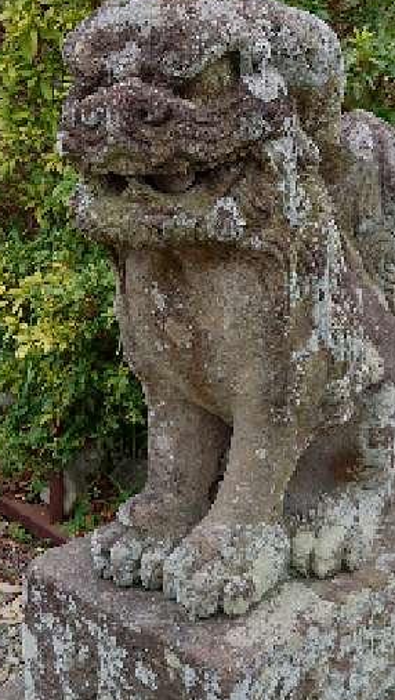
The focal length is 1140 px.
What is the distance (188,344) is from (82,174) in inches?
15.4

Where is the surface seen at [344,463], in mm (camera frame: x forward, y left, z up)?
(2511, -324, -249)

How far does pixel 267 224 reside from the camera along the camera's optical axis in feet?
6.42

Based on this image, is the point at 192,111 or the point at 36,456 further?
the point at 36,456

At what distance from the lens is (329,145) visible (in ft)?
7.49

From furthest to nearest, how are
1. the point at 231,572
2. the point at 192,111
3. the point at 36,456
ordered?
the point at 36,456, the point at 231,572, the point at 192,111

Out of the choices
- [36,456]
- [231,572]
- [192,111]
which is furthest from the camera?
[36,456]

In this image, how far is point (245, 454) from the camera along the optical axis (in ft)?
7.21

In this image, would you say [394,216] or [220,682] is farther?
[394,216]

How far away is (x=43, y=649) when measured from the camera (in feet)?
7.93

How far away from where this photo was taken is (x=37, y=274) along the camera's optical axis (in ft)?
14.4

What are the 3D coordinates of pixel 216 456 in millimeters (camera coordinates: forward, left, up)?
(2365, -39, -220)

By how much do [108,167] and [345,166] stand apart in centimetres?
71

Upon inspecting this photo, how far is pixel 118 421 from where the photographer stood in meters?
4.59

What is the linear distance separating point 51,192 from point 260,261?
2.68 meters

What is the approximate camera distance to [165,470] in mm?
2340

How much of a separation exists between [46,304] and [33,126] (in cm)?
77

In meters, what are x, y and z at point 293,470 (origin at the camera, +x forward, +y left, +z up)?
(2.33, -0.20, -0.25)

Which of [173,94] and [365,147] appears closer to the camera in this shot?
[173,94]

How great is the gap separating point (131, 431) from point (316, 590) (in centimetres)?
245

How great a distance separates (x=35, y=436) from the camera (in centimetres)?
470

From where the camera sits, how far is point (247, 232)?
6.36 feet

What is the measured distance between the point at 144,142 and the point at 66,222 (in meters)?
2.84
